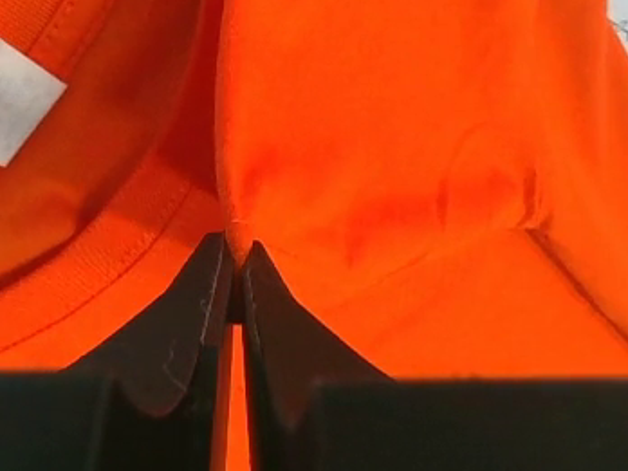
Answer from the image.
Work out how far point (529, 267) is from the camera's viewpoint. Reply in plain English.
That's 31 cm.
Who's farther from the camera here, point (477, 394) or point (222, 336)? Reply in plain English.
Point (222, 336) is deeper.
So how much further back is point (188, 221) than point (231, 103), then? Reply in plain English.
Depth difference is 3 cm.
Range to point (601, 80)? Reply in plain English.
I'd say 27 cm.
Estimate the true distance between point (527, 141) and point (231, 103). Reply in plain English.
It's about 13 cm.
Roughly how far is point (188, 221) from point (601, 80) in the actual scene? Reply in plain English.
17 cm
